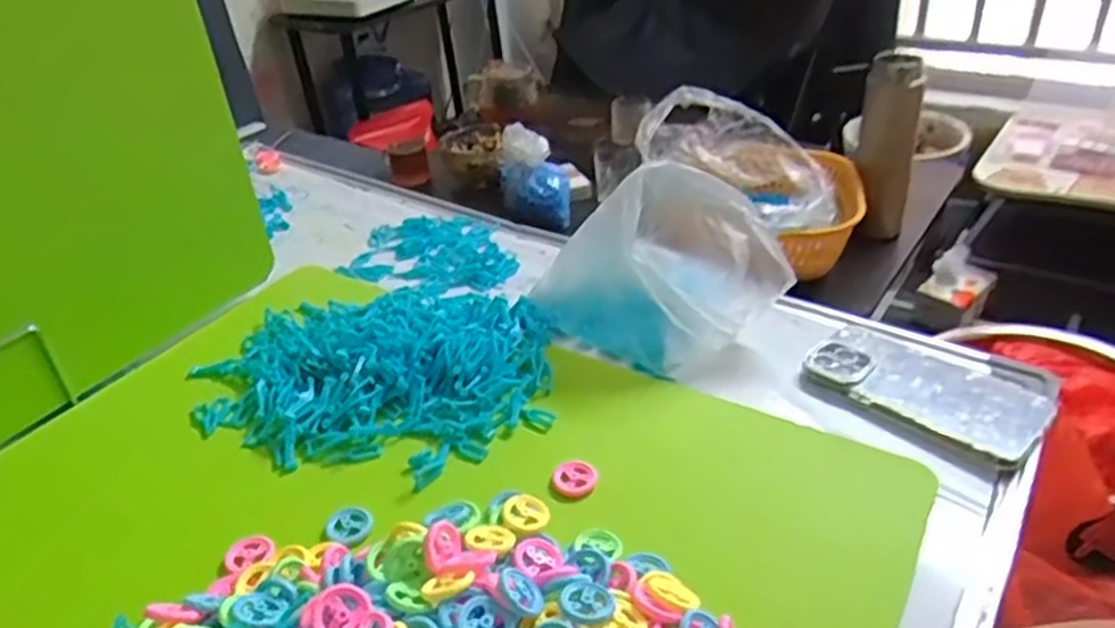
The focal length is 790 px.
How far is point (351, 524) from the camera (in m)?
0.522
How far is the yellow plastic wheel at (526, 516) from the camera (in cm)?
51.2
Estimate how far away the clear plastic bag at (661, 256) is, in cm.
66.7
